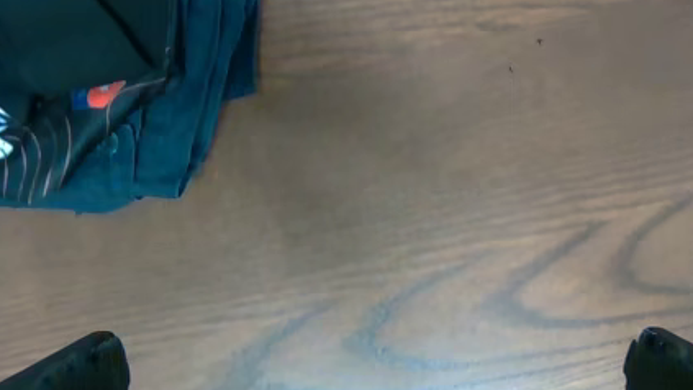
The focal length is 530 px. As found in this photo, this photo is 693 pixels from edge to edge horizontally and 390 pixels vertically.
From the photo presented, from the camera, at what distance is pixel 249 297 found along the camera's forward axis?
40.9 cm

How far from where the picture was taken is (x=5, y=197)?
0.36 meters

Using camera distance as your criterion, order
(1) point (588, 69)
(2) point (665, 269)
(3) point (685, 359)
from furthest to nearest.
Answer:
(1) point (588, 69)
(2) point (665, 269)
(3) point (685, 359)

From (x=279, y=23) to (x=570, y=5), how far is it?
25.8 cm

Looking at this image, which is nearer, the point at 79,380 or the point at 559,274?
the point at 79,380

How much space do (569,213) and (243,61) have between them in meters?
0.28

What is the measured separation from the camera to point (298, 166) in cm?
42.9

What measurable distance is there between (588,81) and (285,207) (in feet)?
0.90

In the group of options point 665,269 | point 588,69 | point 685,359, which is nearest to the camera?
point 685,359

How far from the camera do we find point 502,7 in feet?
1.49

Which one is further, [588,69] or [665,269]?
[588,69]

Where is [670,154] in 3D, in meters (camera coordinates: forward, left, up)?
(0.422, -0.269, 0.033)

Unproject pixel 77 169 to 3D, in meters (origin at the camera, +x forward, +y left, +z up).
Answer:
(0.370, 0.181, 0.018)

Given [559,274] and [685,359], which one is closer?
[685,359]

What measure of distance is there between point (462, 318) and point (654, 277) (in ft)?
0.51

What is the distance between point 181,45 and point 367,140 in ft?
0.52

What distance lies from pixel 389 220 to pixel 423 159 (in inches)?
2.24

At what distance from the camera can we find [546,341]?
395 mm

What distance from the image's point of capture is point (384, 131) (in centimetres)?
43.3

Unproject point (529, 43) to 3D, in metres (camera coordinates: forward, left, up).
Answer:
(0.446, -0.159, 0.131)

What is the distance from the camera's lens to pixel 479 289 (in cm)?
40.4

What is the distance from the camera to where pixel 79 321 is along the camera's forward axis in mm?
409

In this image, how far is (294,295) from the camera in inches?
16.06
